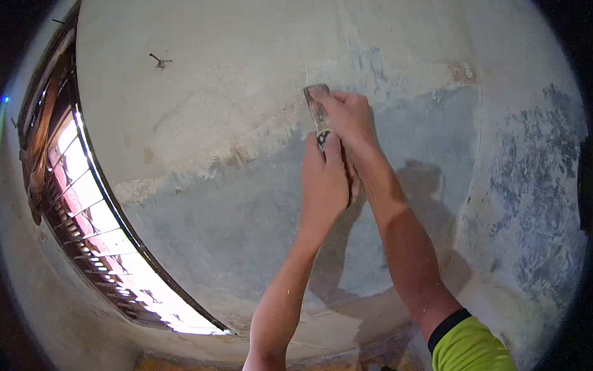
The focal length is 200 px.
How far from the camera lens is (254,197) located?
14.71 inches

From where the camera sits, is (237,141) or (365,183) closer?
(365,183)

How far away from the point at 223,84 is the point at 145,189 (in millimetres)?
278

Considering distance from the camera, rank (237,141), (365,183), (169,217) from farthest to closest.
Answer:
1. (169,217)
2. (237,141)
3. (365,183)

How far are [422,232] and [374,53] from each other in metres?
0.304

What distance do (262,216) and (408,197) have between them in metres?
0.357

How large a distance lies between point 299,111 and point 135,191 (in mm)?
392

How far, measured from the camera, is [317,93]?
10.75 inches

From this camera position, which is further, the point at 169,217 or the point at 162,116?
the point at 169,217

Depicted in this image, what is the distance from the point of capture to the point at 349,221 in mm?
426

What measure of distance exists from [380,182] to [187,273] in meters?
0.546

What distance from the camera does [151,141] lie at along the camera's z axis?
0.287m

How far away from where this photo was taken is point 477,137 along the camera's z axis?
360 millimetres

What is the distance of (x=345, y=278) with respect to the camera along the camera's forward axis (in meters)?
0.536

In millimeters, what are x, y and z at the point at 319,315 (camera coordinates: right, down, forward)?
(92, 514, 648)

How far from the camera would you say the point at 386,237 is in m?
0.266

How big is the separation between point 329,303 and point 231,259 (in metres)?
0.396

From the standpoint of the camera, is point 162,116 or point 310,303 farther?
point 310,303

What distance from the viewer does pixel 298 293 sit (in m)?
0.239

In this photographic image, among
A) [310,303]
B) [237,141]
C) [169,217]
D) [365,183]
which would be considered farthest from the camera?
[310,303]

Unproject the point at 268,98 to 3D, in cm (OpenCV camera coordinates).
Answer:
(-4.5, -14.0, 29.2)

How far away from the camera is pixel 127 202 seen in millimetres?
338

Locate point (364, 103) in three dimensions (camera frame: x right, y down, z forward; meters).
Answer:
(0.102, -0.122, 0.260)
